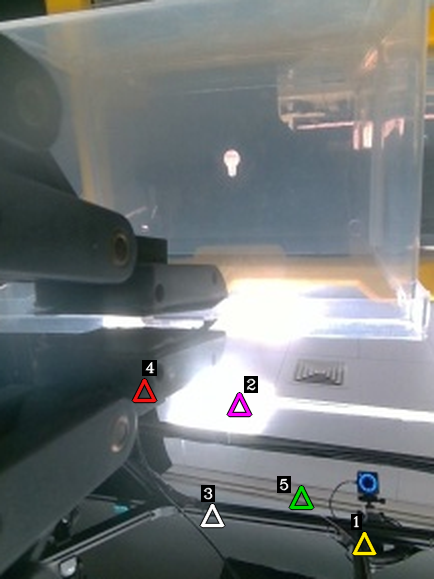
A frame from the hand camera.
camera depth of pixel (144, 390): 0.08 m
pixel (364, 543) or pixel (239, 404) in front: Pixel (364, 543)
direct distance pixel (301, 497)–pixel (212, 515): 0.79 m
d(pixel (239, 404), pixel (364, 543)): 1.24 m
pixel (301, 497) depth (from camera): 1.99 m
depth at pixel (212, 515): 1.34 m
